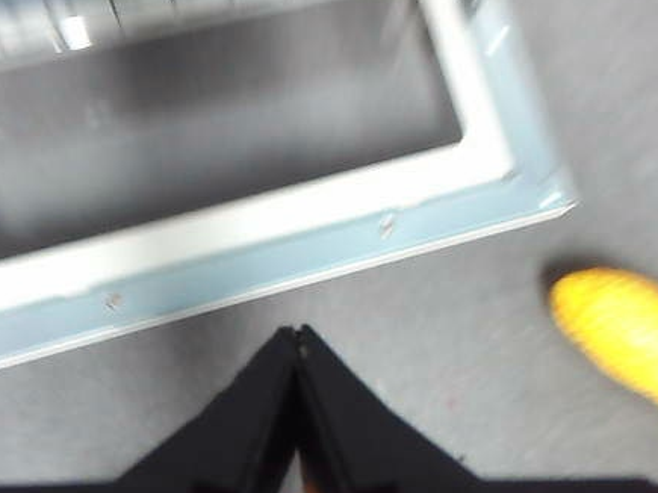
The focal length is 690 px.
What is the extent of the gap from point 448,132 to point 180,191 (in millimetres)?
143

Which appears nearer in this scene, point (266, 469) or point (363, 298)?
point (266, 469)

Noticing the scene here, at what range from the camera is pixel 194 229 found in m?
0.297

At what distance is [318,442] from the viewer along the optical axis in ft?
0.313

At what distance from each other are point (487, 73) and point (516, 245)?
0.090 m

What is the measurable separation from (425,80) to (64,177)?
0.635 ft

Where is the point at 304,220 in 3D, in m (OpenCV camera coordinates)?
(-0.011, -0.012, 0.303)

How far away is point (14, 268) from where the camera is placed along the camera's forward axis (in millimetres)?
284

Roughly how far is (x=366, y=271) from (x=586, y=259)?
4.49 inches

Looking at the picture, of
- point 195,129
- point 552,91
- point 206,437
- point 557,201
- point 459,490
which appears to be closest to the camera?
point 459,490

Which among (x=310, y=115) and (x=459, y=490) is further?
(x=310, y=115)

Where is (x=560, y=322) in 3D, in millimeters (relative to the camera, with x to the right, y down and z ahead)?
(117, 38, 358)

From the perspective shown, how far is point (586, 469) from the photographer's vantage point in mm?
352

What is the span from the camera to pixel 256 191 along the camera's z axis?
1.139ft

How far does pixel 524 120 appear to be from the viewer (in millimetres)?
323

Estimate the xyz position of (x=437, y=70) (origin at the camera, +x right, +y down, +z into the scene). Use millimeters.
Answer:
(58, -95, 367)

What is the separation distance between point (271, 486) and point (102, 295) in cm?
20.8

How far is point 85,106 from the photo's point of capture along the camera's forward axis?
0.339m

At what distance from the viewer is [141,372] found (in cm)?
33.0

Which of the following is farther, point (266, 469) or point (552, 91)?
point (552, 91)

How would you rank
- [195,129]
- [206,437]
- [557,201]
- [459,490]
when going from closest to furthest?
1. [459,490]
2. [206,437]
3. [557,201]
4. [195,129]

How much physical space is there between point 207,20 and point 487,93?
147mm

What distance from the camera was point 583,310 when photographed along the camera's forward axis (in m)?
0.334
